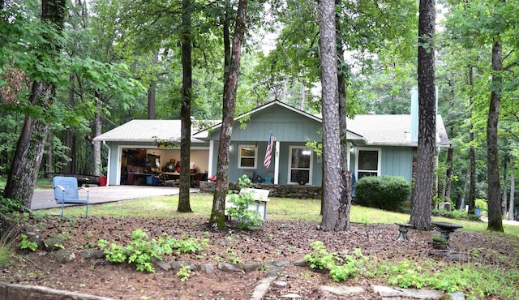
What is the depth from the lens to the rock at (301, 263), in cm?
494.9
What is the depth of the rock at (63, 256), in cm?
477.3
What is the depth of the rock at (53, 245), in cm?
499.8
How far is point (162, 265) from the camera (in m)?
4.719
